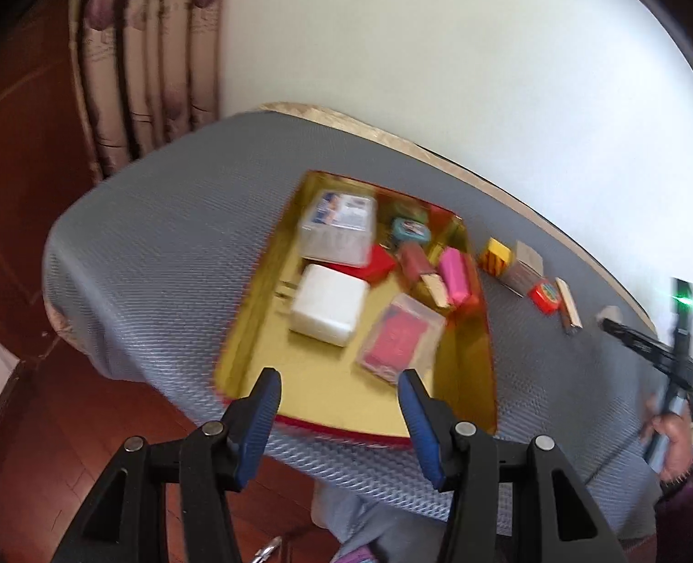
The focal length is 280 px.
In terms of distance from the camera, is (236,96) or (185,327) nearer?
(185,327)

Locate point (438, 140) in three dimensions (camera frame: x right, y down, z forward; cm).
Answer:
(19.7, -30.2, 52.2)

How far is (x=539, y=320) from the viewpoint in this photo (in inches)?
11.32

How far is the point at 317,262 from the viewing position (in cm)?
24.7

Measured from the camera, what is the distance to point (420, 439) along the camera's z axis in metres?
0.08

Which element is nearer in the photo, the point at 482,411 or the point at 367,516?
the point at 482,411

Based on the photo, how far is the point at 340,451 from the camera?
16.6 cm

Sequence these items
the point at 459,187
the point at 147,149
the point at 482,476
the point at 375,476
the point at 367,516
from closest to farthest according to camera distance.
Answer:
the point at 482,476 → the point at 375,476 → the point at 367,516 → the point at 459,187 → the point at 147,149

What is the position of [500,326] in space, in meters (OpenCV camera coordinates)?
(0.165, 0.046, 0.265)

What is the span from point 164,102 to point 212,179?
508mm

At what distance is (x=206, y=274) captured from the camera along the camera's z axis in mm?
229

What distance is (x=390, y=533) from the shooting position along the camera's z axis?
0.511ft

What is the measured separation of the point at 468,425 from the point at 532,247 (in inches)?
16.93

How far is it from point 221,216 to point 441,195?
0.32m

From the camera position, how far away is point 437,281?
252 millimetres

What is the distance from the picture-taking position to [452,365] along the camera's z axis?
220 mm

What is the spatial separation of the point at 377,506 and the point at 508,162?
61.8 cm

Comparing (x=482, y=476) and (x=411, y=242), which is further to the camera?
(x=411, y=242)

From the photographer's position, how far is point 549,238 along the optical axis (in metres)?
0.43

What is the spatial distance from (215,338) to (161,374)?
55 millimetres

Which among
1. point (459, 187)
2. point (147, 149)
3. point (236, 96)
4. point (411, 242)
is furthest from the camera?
point (236, 96)

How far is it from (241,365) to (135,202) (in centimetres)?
26.8

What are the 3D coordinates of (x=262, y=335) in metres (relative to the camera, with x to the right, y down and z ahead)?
(-0.064, 0.041, 0.206)
